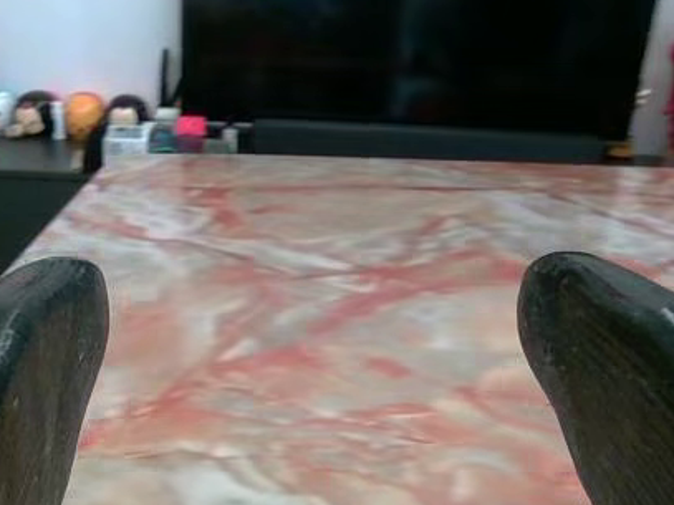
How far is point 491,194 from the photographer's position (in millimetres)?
772

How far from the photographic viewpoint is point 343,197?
28.18 inches

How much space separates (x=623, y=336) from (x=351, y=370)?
0.302 metres

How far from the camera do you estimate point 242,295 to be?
0.457 m

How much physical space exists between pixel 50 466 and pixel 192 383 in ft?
0.918

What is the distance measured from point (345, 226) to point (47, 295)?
536 mm

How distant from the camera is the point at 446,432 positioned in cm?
32.8

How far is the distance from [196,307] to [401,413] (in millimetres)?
162

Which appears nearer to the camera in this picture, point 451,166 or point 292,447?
point 292,447

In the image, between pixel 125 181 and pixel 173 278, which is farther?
pixel 125 181

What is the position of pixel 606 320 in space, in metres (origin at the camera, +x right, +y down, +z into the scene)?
(0.032, 0.008, 0.084)

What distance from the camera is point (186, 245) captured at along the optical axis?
1.767 ft

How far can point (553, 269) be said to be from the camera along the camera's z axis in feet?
0.329

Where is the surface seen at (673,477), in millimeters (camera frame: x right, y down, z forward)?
(34, 23, 72)

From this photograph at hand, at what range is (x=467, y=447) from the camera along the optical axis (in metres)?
0.319

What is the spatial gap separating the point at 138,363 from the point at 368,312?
155 millimetres

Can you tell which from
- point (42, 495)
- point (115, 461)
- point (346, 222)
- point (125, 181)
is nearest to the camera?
point (42, 495)

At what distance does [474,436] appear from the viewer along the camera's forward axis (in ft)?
1.079

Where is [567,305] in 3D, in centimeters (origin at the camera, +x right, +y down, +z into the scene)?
(3.1, 0.7, 9.5)

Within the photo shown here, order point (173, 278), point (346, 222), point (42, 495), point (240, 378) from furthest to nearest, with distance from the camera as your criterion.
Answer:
point (346, 222) → point (173, 278) → point (240, 378) → point (42, 495)

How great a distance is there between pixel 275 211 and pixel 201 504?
40.2 cm

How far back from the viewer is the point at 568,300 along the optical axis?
3.71 inches

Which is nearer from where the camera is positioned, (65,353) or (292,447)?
(65,353)
